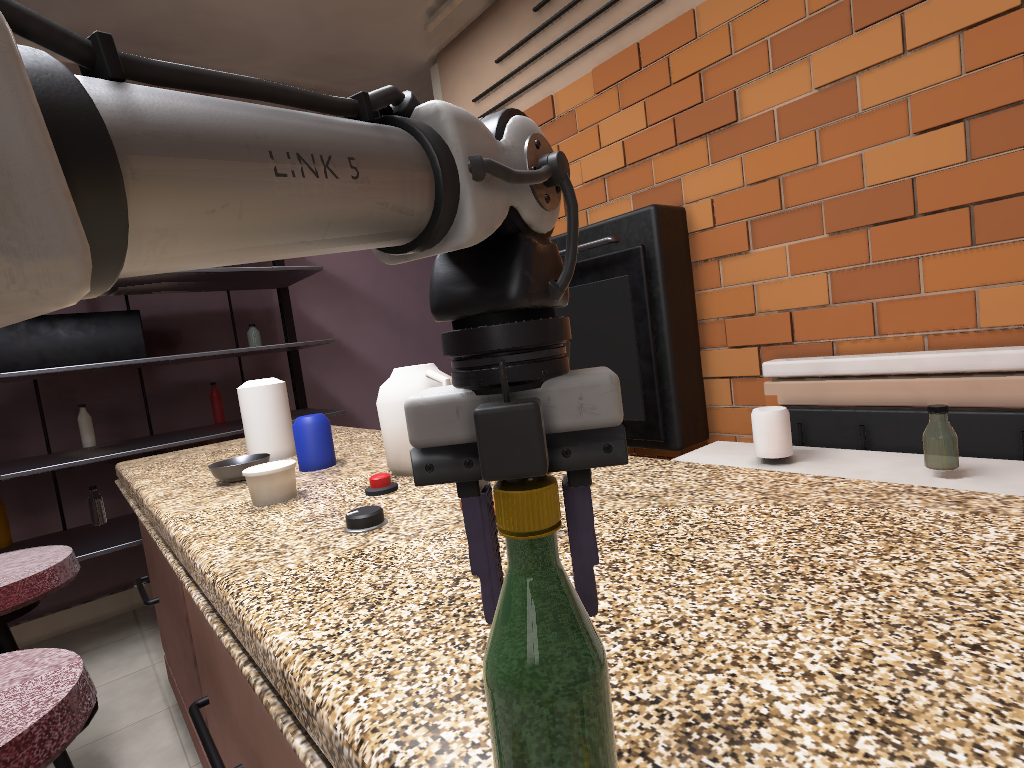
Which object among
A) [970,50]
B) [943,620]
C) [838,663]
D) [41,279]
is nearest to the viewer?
[41,279]

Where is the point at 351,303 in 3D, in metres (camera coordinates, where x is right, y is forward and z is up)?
(-1.178, 4.070, 0.591)

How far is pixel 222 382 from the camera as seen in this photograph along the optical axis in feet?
11.539

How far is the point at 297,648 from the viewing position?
59.1 cm

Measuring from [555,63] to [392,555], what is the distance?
2.668 m

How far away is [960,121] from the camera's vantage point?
160.5 centimetres

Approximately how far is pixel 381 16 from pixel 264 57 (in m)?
0.783

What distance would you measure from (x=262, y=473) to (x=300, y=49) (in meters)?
2.986

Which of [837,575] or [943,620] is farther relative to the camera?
[837,575]

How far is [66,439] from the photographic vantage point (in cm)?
302.4

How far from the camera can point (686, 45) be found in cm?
219.4

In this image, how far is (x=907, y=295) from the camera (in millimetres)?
1767

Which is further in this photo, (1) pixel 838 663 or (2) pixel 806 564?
(2) pixel 806 564

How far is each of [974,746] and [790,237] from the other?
195.5 cm

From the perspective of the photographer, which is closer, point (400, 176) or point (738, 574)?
point (400, 176)

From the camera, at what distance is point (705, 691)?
0.440m

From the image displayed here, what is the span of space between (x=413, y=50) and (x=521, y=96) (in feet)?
3.028

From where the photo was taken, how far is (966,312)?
5.433 feet

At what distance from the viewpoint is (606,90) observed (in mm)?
2515

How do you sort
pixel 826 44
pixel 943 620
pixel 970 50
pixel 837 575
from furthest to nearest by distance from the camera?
1. pixel 826 44
2. pixel 970 50
3. pixel 837 575
4. pixel 943 620

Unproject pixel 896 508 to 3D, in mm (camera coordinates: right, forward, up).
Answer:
(525, 756, -170)

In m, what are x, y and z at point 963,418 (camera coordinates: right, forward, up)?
(1.277, 1.568, -0.098)

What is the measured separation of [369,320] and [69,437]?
75.57 inches
